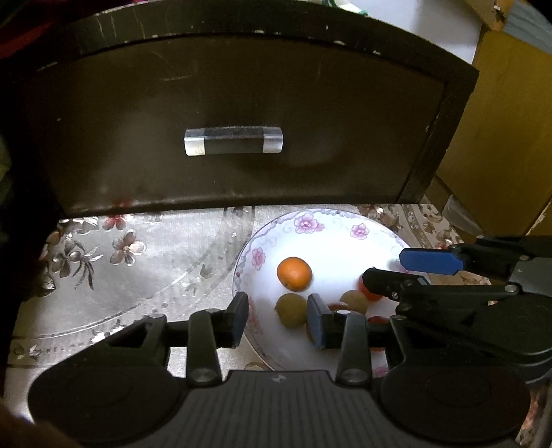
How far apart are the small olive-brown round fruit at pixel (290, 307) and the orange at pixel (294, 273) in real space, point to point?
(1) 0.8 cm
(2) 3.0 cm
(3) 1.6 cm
2
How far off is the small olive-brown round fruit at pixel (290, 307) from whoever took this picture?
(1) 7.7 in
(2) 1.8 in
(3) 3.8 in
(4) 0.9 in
1
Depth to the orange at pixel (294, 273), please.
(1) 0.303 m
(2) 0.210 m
2
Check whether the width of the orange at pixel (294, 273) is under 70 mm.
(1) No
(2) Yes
2
